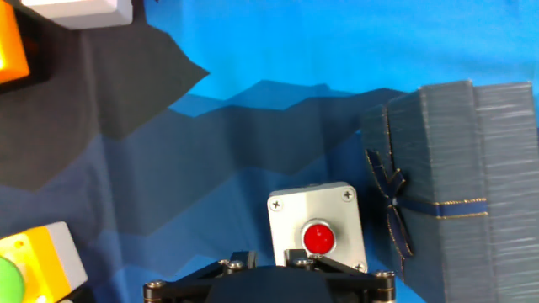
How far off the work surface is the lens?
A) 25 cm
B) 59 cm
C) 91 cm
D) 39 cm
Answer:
D
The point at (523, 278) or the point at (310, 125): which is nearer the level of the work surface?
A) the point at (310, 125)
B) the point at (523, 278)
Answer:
A
